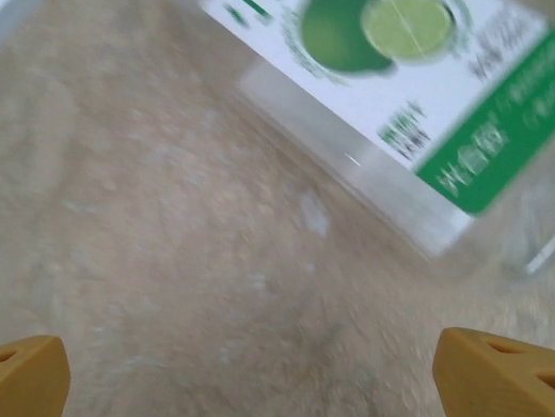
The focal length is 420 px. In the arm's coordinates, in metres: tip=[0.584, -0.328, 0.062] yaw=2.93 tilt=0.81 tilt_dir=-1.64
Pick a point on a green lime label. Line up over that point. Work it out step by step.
Green lime label: at (540, 95)
Where the gripper would land: (264, 349)
Gap right in the image ~ 0.070 m
Gap up in the image ~ 0.055 m
Image right, in the arm's axes = (cos(yaw), sin(yaw)) = (cos(2.93), sin(2.93)) = (-0.978, 0.210)
Image up, in the arm's axes = (-sin(yaw), cos(yaw)) = (-0.210, -0.978)
Move = gap right * image right + gap up * image up = 0.070 * (-0.978, 0.210) + 0.055 * (-0.210, -0.978) = (-0.080, -0.039) m
Target = tip + move = (0.584, -0.328) + (-0.080, -0.039) = (0.504, -0.367) m
Length of the move = sqrt((-0.080)**2 + (-0.039)**2) = 0.089 m
Lined up before moving (within 0.02 m)? 0.089 >= 0.02, so no
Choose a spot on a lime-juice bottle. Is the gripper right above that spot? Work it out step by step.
Lime-juice bottle: at (433, 92)
Where the gripper would land: (264, 349)
Gap right in the image ~ 0.047 m
Gap up in the image ~ 0.058 m
Image right, in the arm's axes = (cos(yaw), sin(yaw)) = (cos(2.93), sin(2.93)) = (-0.978, 0.210)
Image up, in the arm's axes = (-sin(yaw), cos(yaw)) = (-0.210, -0.978)
Move = gap right * image right + gap up * image up = 0.047 * (-0.978, 0.210) + 0.058 * (-0.210, -0.978) = (-0.058, -0.047) m
Target = tip + move = (0.584, -0.328) + (-0.058, -0.047) = (0.526, -0.375) m
Length of the move = sqrt((-0.058)**2 + (-0.047)**2) = 0.075 m
Lined up (within 0.02 m)? 0.075 >= 0.02, so no
